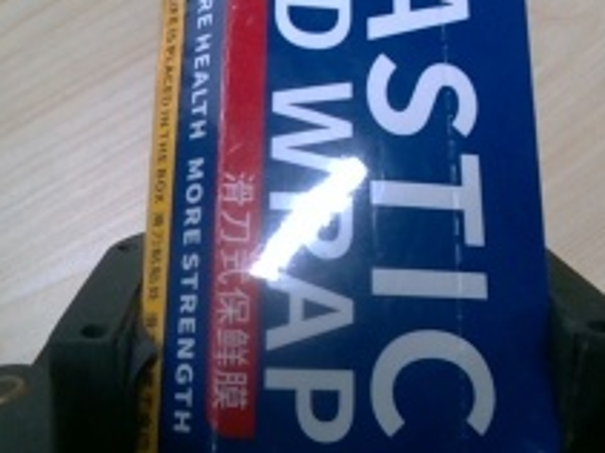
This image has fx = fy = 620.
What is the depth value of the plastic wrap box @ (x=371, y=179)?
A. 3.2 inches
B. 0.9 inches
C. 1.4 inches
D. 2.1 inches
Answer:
A
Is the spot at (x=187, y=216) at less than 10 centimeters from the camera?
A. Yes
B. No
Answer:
A
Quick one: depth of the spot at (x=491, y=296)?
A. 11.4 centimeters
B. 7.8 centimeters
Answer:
B
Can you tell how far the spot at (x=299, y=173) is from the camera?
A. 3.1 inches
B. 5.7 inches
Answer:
A
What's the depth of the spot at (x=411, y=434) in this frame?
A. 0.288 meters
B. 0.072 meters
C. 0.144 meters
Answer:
B
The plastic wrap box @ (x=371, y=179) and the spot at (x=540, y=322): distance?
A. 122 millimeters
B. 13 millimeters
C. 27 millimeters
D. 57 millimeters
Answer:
C
